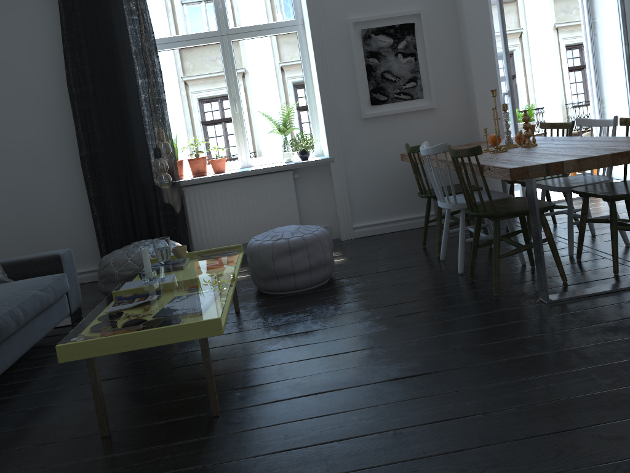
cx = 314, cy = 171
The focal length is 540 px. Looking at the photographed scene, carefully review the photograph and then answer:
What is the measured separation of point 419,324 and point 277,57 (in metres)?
3.33

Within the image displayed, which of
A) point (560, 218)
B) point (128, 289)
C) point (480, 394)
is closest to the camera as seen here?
point (480, 394)

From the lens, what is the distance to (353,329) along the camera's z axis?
2.77 m

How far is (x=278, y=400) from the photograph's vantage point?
84.3 inches

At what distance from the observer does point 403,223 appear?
4.99 meters

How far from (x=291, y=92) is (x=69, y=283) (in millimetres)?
2703

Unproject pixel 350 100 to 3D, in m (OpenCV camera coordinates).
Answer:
(0.33, -0.65, 4.90)

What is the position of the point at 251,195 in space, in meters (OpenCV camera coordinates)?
(-0.57, 0.21, 4.91)

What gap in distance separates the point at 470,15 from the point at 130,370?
3.86 m

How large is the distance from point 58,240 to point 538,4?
1251 cm

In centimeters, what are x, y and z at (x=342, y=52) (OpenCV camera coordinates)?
(25, -108, 487)

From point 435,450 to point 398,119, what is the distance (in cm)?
356

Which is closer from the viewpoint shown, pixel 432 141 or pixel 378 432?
pixel 378 432

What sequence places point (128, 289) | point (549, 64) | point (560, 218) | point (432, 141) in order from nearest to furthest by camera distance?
point (560, 218) < point (432, 141) < point (128, 289) < point (549, 64)

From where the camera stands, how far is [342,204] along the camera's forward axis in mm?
4938

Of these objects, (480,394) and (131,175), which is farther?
(131,175)

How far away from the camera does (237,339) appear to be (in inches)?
113

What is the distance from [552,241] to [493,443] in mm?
1589

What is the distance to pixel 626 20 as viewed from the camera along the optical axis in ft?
16.2

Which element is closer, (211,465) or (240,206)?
(211,465)

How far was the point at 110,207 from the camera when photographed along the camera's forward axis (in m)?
4.64

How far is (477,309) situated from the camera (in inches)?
110

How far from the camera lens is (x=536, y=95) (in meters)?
13.5
